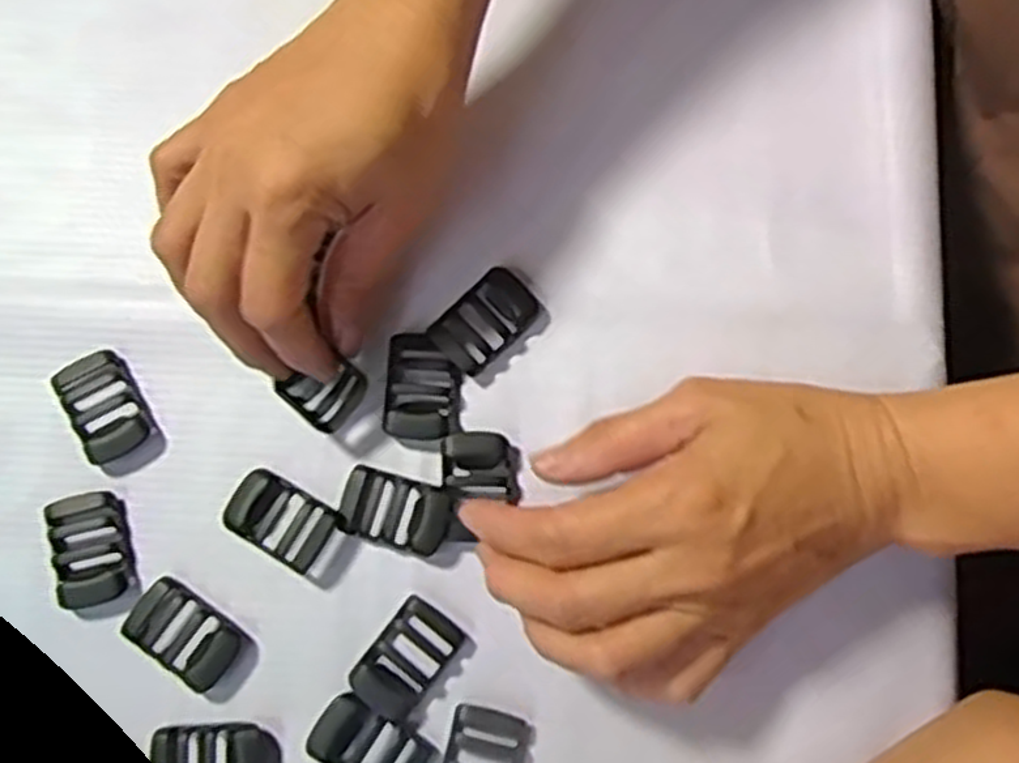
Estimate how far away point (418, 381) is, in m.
0.342
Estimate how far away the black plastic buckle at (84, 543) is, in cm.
33.2
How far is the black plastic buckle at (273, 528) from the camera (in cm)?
33.6
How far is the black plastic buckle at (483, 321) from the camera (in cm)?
35.0
